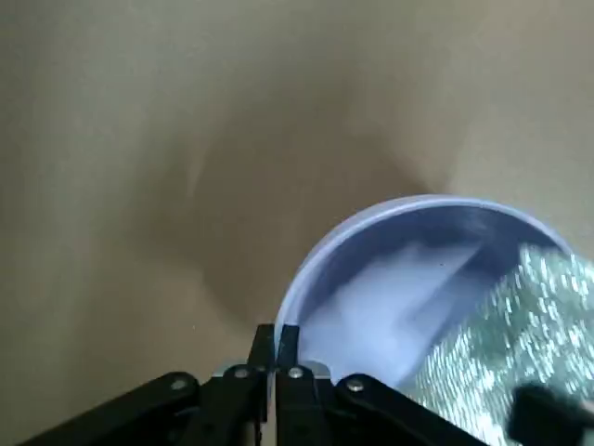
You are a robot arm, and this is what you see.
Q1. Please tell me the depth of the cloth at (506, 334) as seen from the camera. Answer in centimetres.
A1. 14.8 cm

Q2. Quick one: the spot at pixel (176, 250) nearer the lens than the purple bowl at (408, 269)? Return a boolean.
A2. false

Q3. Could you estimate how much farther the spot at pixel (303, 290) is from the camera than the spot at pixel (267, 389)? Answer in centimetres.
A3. 3.0 cm

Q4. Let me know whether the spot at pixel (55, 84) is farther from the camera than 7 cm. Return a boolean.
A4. true

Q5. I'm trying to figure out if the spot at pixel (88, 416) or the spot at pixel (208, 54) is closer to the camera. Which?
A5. the spot at pixel (88, 416)

